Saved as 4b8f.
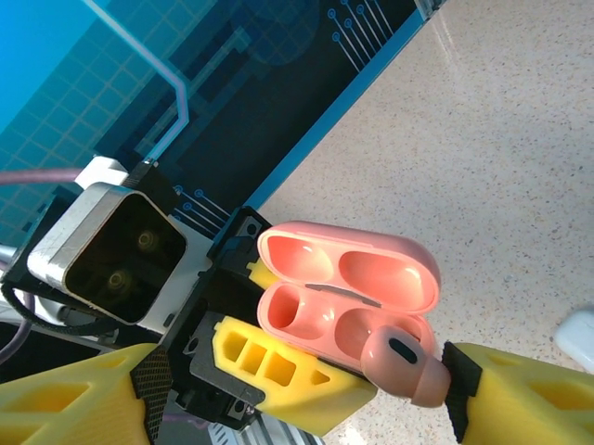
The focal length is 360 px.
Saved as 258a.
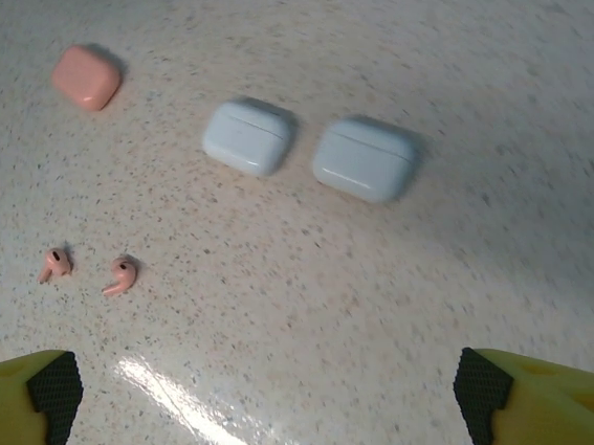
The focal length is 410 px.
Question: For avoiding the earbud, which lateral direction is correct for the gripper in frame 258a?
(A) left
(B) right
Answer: (B)

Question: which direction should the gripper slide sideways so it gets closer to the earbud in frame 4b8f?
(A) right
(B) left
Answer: (A)

